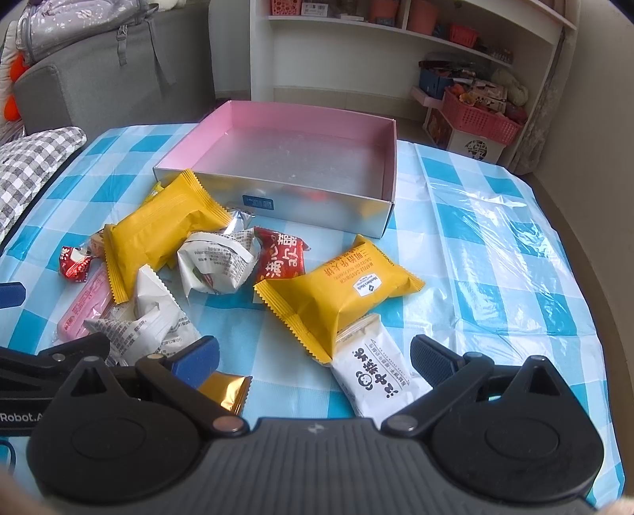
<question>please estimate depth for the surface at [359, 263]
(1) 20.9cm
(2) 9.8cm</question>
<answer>(1)</answer>
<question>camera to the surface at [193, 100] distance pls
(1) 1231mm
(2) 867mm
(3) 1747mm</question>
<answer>(2)</answer>
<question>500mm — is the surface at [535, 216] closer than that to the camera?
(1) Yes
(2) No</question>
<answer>(1)</answer>
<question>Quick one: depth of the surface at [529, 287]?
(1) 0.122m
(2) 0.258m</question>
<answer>(2)</answer>
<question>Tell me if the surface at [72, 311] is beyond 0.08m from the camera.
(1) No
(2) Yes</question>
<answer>(2)</answer>
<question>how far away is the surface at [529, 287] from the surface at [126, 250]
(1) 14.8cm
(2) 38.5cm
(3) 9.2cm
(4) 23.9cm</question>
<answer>(2)</answer>
